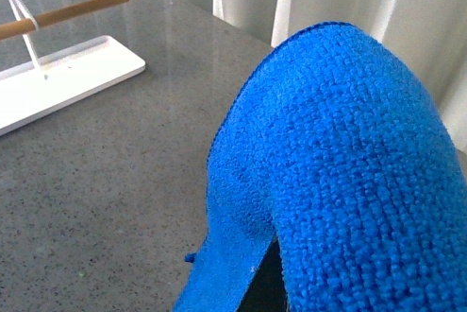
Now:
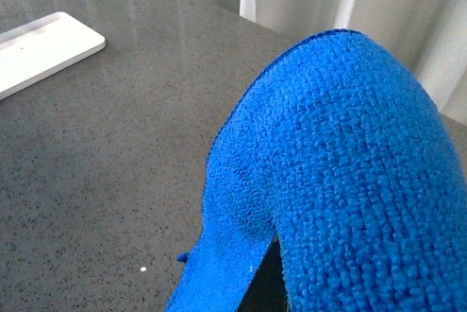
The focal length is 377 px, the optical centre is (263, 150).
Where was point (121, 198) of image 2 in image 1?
[152, 213]
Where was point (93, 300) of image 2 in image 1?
[122, 308]
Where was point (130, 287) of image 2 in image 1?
[156, 300]
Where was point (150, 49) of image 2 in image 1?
[186, 74]
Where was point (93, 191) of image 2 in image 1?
[127, 205]
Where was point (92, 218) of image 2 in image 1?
[125, 231]
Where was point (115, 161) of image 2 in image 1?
[148, 178]
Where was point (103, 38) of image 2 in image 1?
[143, 61]
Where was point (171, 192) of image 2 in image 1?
[198, 211]
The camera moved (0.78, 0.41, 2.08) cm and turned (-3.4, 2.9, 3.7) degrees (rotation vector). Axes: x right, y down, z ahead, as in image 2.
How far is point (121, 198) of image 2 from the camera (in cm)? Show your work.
Match in image 1: (152, 213)
Lens distortion: small
Corrected for the turn = (152, 213) rotated by (3.4, -2.9, -3.7) degrees = (136, 199)
Parallax in x = 136 - 121 = 15 px
Pixels from centre = 136 - 263 = -127 px
Depth = (focal length · move right - pixels from centre · move ahead) / parallax = (377 · 0.78 - (-127) · 2.08) / 15 = (294.06 - (-264.16)) / 15 = 558.22 / 15 = 37.2 cm
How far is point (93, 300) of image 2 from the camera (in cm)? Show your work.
Match in image 1: (122, 308)
Lens distortion: small
Corrected for the turn = (122, 308) rotated by (3.4, -2.9, -3.7) degrees = (113, 294)
Parallax in x = 113 - 93 = 20 px
Pixels from centre = 113 - 263 = -150 px
Depth = (focal length · move right - pixels from centre · move ahead) / parallax = (377 · 0.78 - (-150) · 2.08) / 20 = (294.06 - (-312)) / 20 = 606.06 / 20 = 30.3 cm
